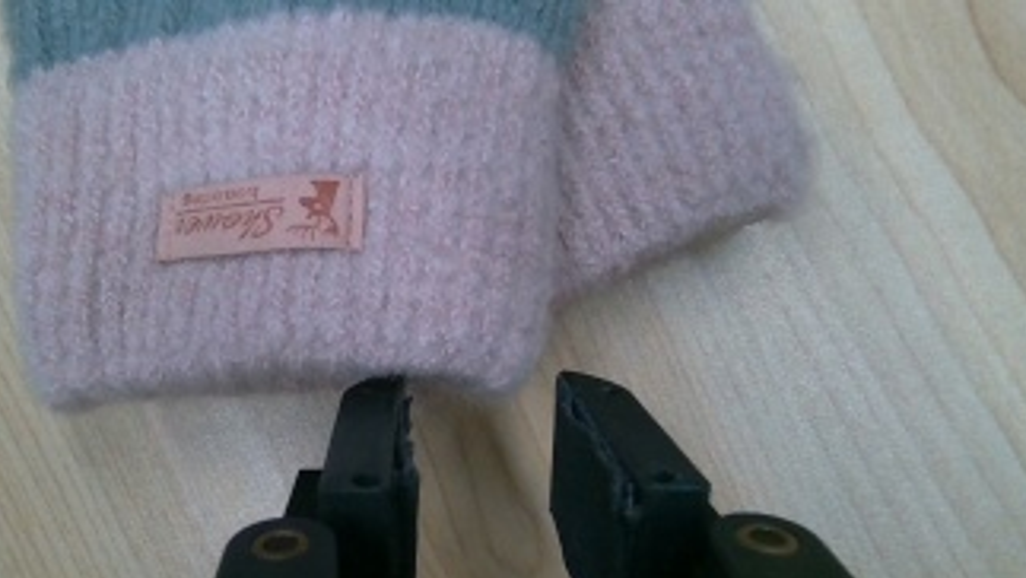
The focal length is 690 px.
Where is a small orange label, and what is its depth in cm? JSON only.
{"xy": [297, 214], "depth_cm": 10.4}
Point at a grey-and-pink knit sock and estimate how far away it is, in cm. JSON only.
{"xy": [681, 125], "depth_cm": 11.5}
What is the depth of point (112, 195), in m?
0.11
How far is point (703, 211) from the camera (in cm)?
11.7
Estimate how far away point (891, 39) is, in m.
0.12
